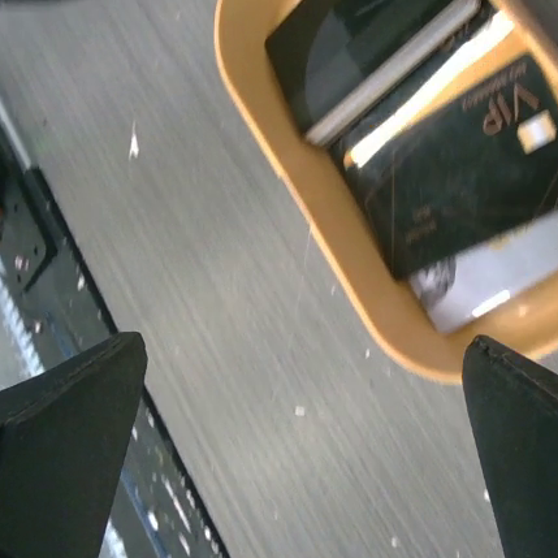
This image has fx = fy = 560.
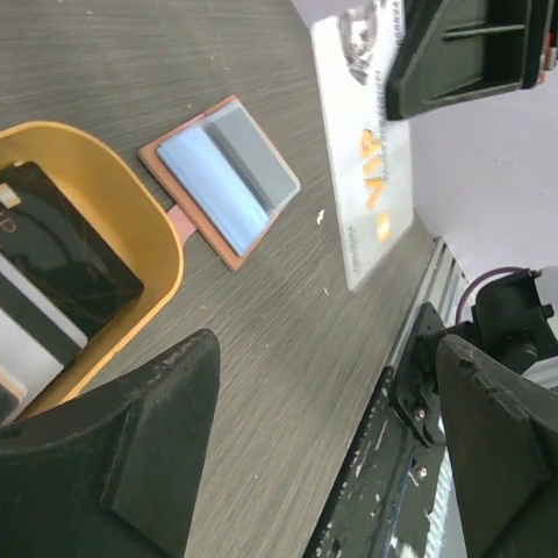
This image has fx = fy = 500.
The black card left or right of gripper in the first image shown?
right
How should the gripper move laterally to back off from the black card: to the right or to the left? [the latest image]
right
